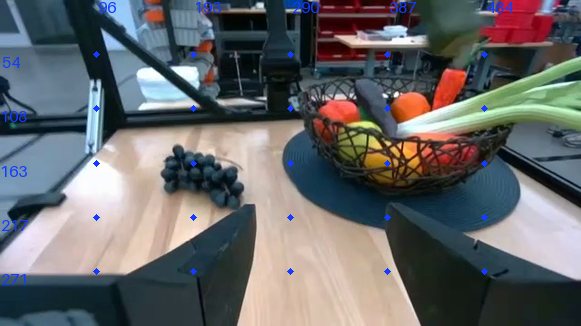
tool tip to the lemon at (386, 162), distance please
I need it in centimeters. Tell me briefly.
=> Estimated at 26.9 cm.
